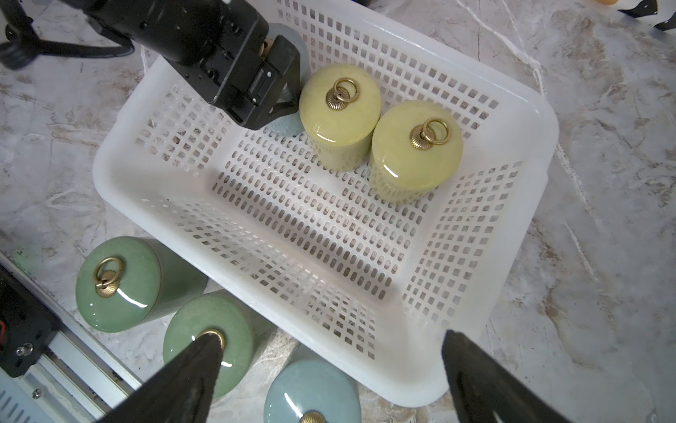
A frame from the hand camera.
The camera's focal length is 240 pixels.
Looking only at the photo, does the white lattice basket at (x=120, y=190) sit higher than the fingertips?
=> Yes.
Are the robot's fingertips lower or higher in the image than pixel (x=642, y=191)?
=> The robot's fingertips are lower in the image.
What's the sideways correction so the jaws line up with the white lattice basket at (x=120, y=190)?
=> 18.6 cm to the left, more or less.
